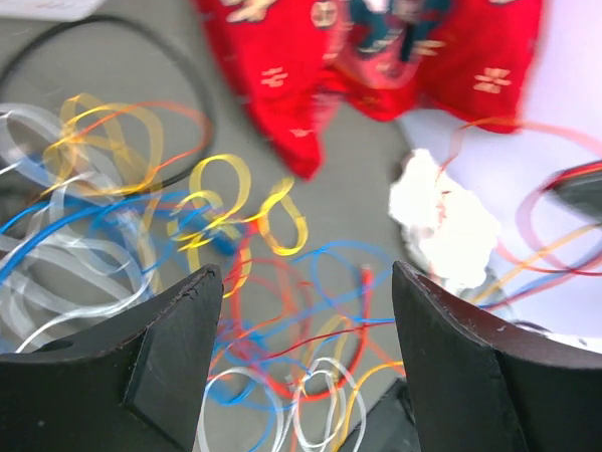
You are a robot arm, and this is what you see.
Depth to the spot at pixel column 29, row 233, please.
The spot at pixel column 29, row 233 sits about 30.4 centimeters away.
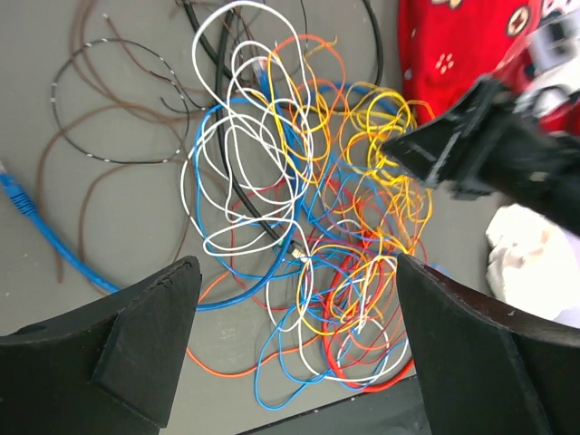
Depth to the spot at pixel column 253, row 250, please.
The spot at pixel column 253, row 250 sits about 34.8 centimeters away.
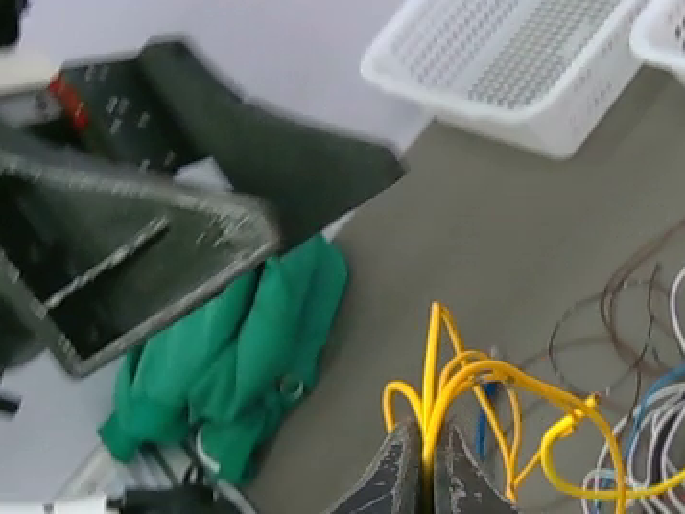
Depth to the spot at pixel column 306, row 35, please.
The spot at pixel column 306, row 35 sits about 82.8 centimeters away.
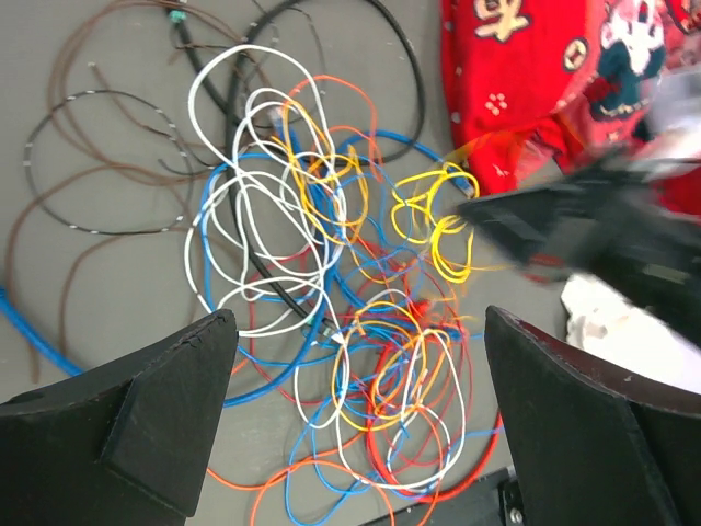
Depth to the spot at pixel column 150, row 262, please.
The spot at pixel column 150, row 262 sits about 31.0 centimeters away.
